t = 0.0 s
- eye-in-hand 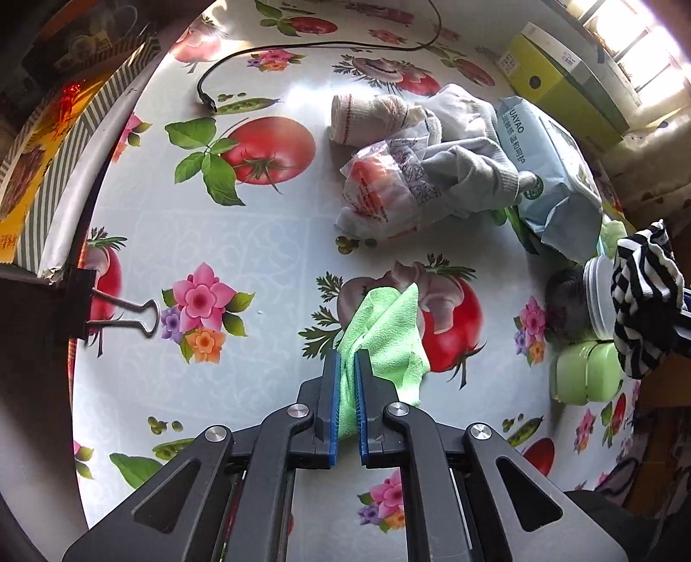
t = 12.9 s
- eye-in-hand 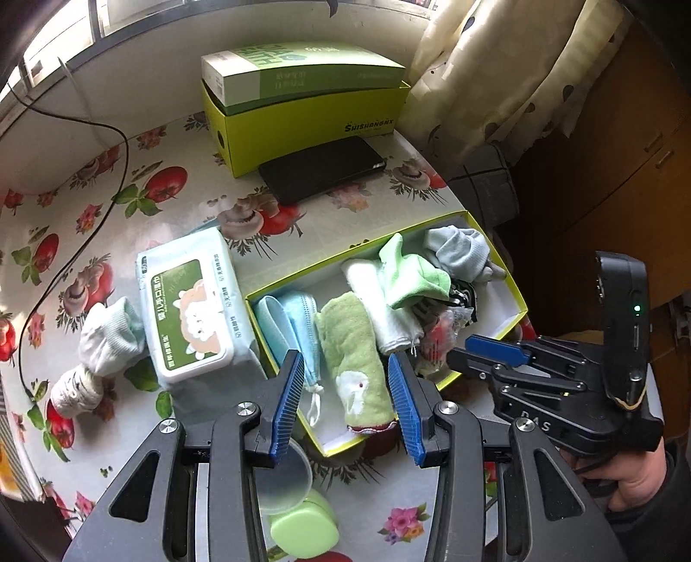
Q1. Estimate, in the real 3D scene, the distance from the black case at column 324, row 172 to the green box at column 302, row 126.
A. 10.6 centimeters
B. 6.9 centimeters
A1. B

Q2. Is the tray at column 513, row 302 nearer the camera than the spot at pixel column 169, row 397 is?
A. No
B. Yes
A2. A

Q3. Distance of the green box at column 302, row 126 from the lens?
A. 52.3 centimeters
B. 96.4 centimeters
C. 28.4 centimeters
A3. C

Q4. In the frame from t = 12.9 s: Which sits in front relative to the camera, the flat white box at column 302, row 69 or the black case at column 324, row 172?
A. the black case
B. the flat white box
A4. B

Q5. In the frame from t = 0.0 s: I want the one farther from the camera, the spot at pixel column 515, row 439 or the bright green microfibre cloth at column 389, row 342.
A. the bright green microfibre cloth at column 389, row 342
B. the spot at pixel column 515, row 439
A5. B

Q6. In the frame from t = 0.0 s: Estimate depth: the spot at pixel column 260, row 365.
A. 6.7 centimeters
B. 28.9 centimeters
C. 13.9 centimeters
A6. C

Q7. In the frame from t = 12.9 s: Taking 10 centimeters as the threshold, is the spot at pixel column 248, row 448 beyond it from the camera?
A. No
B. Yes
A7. A

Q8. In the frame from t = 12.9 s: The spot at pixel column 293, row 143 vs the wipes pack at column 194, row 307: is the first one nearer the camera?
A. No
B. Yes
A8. A

